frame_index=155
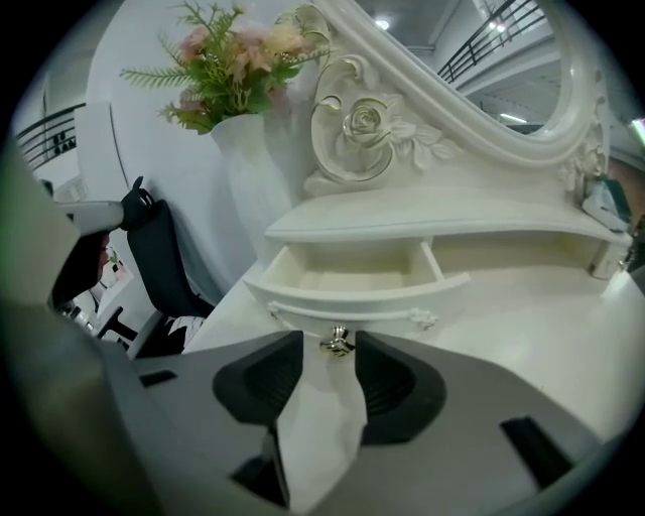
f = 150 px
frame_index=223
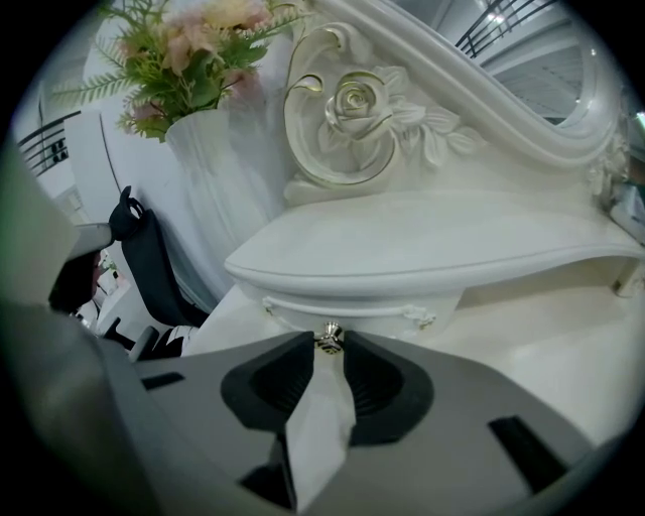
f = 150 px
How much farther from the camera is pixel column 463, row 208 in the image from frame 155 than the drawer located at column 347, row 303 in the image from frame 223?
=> 0.8 in.
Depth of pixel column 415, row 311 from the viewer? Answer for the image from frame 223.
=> About 3.8 in.
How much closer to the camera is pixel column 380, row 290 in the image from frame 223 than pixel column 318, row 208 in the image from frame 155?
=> 5.0 in.
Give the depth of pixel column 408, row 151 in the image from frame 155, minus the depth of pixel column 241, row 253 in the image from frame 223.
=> 1.9 in.
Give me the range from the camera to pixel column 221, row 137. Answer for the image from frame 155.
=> About 5.8 in.
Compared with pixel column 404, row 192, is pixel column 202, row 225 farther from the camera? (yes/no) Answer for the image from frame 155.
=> Yes.
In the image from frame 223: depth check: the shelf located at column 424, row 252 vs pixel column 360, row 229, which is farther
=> Pixel column 360, row 229.
